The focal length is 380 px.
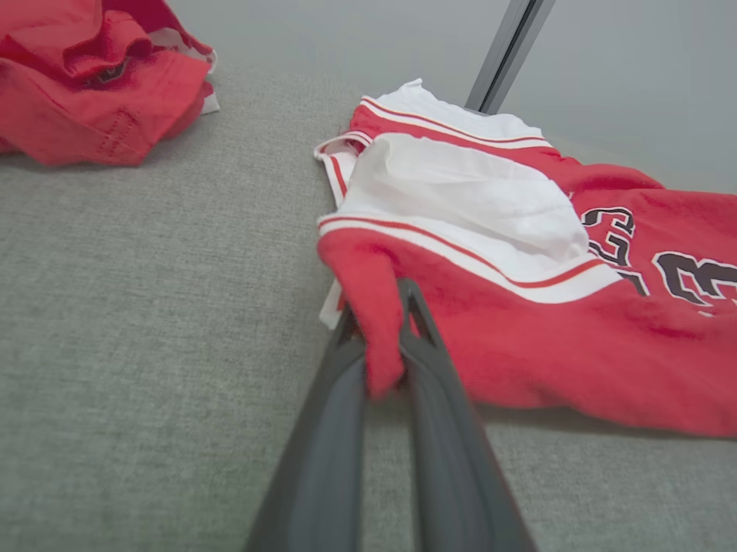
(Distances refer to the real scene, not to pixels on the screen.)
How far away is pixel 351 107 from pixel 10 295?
0.23 metres

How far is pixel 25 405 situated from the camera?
11.2cm

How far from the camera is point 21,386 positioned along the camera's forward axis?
0.12 m

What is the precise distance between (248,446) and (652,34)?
79.4cm

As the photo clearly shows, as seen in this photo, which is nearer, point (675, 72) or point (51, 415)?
point (51, 415)

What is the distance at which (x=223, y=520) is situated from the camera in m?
0.11

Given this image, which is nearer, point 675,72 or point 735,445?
point 735,445

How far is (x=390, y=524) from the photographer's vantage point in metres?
0.11

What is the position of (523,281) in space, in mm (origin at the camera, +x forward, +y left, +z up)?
(164, -69, -3)

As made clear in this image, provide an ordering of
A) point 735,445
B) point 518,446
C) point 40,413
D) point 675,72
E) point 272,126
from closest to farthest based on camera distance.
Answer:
point 40,413
point 518,446
point 735,445
point 272,126
point 675,72

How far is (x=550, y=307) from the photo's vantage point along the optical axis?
0.16 meters

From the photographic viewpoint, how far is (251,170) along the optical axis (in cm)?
19.9

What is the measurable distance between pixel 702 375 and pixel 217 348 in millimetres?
208

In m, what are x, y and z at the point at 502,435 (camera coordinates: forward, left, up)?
(0.137, -0.050, -0.059)

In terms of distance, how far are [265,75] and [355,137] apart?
125 millimetres

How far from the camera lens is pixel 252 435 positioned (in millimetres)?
120

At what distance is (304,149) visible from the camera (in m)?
0.22

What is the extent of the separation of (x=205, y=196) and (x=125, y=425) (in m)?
0.10

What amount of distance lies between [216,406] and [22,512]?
0.05m

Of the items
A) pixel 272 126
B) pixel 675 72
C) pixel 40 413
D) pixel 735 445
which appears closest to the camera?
pixel 40 413

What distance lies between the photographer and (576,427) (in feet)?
0.48

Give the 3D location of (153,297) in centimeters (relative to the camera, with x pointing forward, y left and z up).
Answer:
(14.2, 7.8, -0.8)

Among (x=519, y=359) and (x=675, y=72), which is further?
(x=675, y=72)
